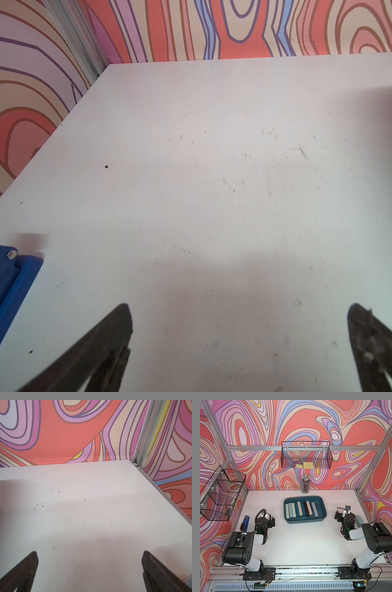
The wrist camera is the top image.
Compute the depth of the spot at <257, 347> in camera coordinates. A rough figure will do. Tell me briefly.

0.13 metres or so.

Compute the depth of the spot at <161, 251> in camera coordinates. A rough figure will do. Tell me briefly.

0.19 metres or so.

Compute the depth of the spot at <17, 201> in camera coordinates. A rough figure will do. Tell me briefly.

0.26 metres or so.

